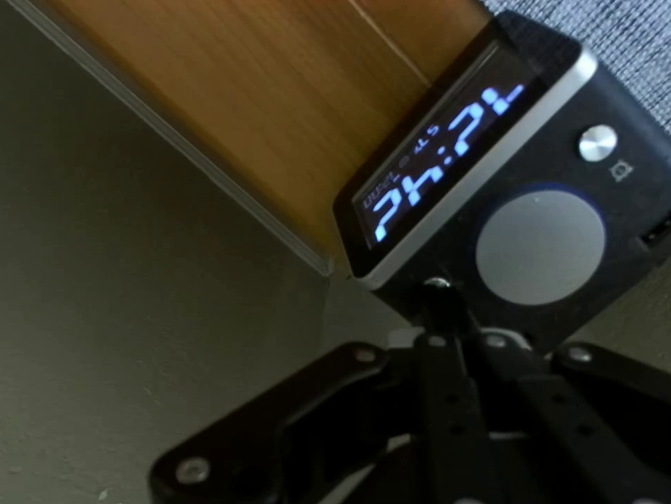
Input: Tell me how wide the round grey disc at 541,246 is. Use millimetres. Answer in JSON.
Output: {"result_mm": 40}
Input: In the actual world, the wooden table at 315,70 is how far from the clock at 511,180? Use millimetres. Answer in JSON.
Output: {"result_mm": 95}
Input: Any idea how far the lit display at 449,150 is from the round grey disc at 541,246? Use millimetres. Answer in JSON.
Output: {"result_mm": 44}
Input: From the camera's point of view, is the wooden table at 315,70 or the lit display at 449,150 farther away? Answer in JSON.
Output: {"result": "wooden table"}
